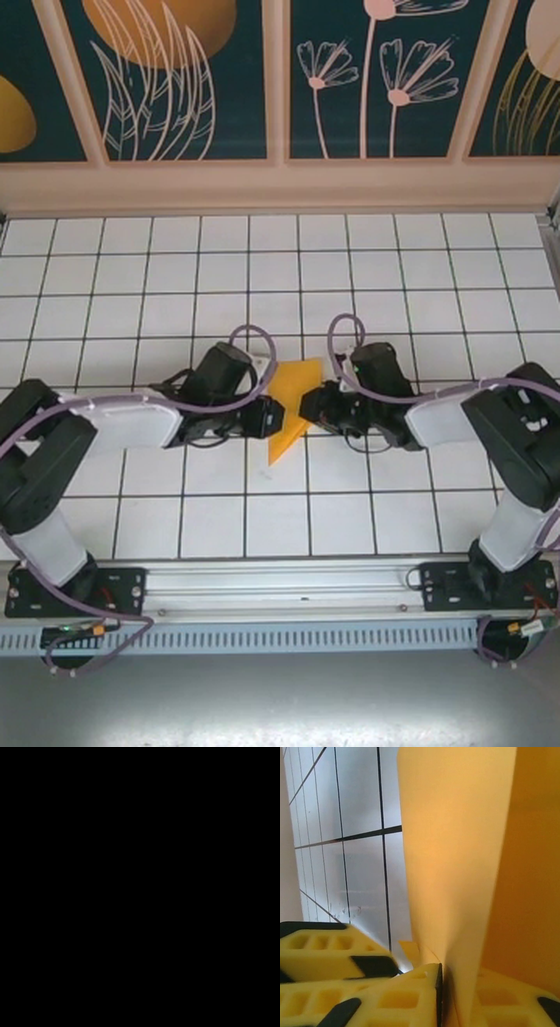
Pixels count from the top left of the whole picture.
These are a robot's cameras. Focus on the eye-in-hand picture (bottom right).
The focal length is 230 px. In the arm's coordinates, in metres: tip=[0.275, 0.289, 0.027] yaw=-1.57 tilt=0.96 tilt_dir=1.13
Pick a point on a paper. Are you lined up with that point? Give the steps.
Paper: pixel (455, 852)
Spot straight below the gripper: (448, 974)
Gap right in the picture ≈ 0.008 m
Gap up in the picture ≈ 0.048 m
Picture right, in the arm's axes = (cos(yaw), sin(yaw)) = (cos(-1.57), sin(-1.57)) = (0.001, -1.000)
Picture up, in the arm's axes = (-sin(yaw), cos(yaw)) = (1.000, 0.001)
Move = gap right × picture right + gap up × picture up = 0.008 × (0.001, -1.000) + 0.048 × (1.000, 0.001) = (0.048, -0.008) m
New position = tip + move = (0.275, 0.289) + (0.048, -0.008) = (0.323, 0.281) m
Length of the move = √(0.048² + (-0.008)²) = 0.049 m
Lined up (within 0.02 m)? 0.049 ≥ 0.02, so no
